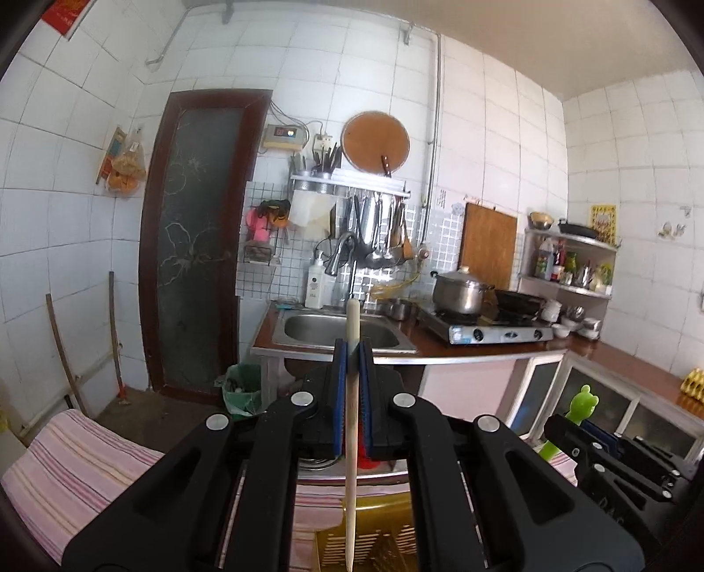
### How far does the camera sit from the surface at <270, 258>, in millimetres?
~1189 mm

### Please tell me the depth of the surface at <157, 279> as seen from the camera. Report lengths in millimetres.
~1264 mm

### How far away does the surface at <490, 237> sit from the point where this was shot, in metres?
~1.522 m

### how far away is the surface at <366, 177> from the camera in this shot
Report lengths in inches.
~51.9 in

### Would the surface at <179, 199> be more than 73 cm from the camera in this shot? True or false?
true

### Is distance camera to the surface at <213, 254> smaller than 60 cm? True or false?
false

